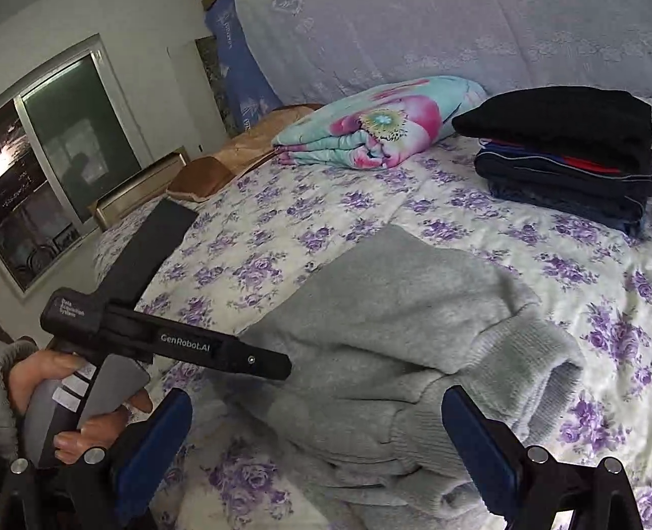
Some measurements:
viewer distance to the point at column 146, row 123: 1.454 meters
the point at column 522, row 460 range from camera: 0.059 meters
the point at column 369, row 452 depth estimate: 0.127 meters
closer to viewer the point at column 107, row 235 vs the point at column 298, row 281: the point at column 298, row 281
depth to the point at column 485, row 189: 0.420 meters
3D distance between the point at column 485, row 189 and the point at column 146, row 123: 1.786 meters
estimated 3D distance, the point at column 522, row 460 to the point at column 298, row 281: 0.325 meters
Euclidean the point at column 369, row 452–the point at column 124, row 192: 1.805 meters
